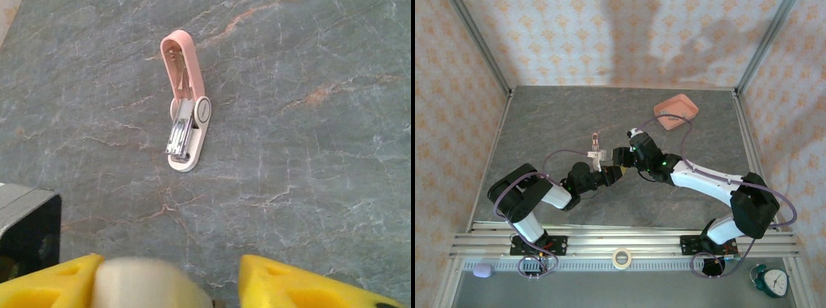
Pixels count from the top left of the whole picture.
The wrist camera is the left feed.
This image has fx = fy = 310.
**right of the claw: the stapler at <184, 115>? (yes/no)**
yes

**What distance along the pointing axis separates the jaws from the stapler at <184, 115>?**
About 18.6 cm, forward only.

